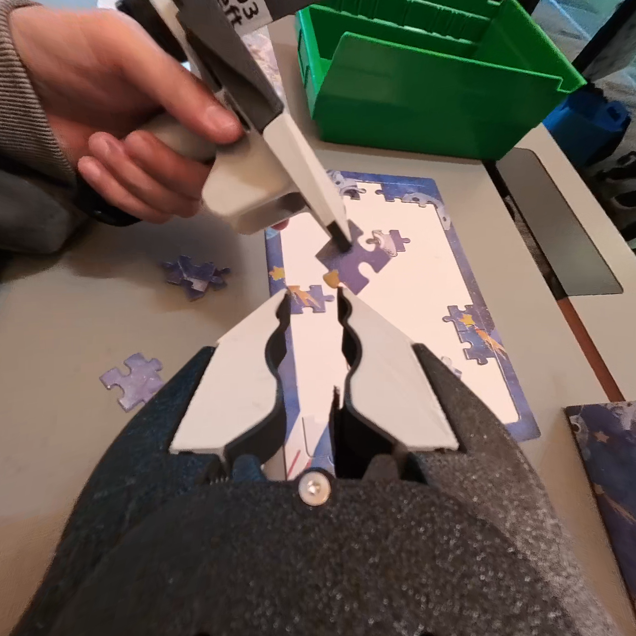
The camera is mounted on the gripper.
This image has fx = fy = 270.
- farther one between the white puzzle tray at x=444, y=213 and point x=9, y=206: the white puzzle tray at x=444, y=213
